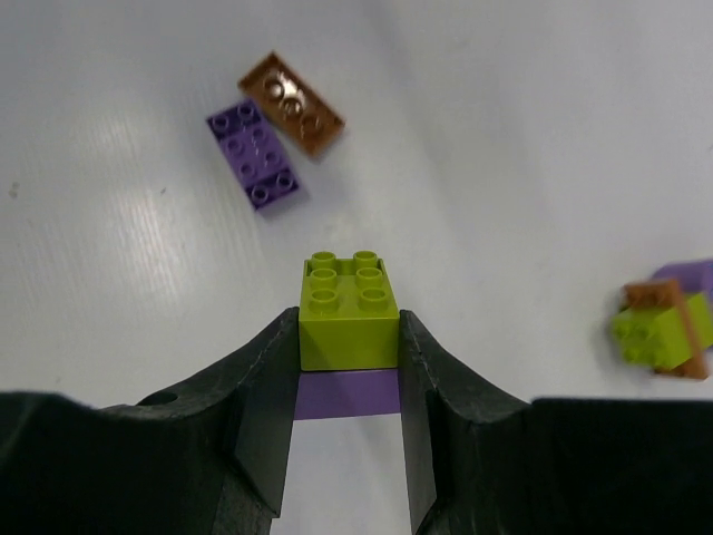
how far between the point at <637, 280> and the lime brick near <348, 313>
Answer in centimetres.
Approximately 25.8 centimetres
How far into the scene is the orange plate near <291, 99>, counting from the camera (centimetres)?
Approximately 27.0 centimetres
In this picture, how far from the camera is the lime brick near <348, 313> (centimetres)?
Approximately 13.6 centimetres
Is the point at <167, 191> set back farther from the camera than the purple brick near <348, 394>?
Yes
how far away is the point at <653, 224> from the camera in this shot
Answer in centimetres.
Approximately 30.8 centimetres
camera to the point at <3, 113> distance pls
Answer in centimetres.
Approximately 25.3 centimetres
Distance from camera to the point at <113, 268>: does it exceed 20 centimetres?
Yes
